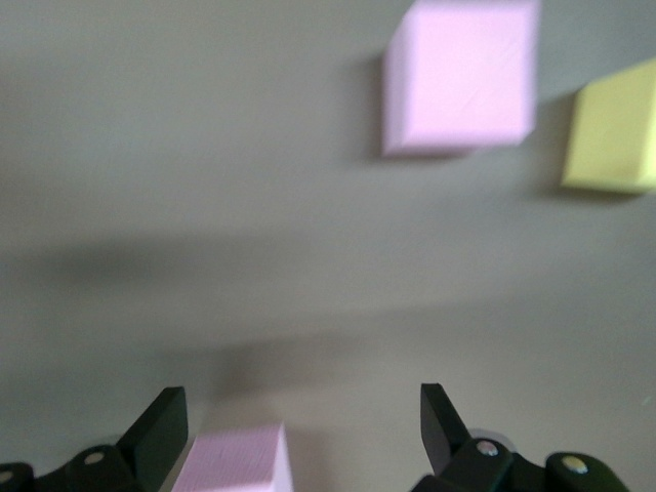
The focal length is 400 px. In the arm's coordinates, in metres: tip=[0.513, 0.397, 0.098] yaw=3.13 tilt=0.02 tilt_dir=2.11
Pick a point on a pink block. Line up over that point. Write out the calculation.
Pink block: at (458, 56)
Where the gripper would land: (311, 319)
Offset right in the image ≈ 0.074 m
Offset up in the image ≈ 0.144 m
Image right, in the arm's axes = (cos(yaw), sin(yaw)) = (cos(3.13), sin(3.13)) = (-1.000, 0.012)
Image up, in the arm's axes = (-sin(yaw), cos(yaw)) = (-0.012, -1.000)
Move = offset right * image right + offset up * image up = 0.074 * (-1.000, 0.012) + 0.144 * (-0.012, -1.000) = (-0.076, -0.143) m
Target = tip + move = (0.513, 0.397) + (-0.076, -0.143) = (0.437, 0.254) m
Distance to move = sqrt((-0.076)^2 + (-0.143)^2) = 0.162 m
Lined up to begin with (within 0.02 m)? 0.162 >= 0.02, so no
